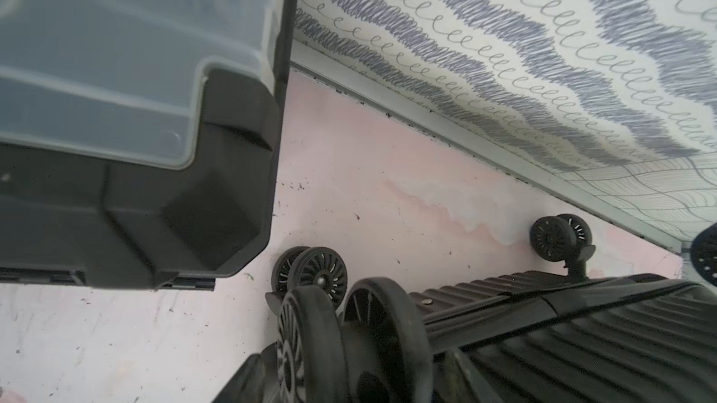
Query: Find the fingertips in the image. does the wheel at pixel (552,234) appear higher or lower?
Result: Higher.
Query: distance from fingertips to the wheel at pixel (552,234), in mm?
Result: 364 mm.
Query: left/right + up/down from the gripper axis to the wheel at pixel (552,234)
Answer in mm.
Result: Right: 238 mm; down: 114 mm.
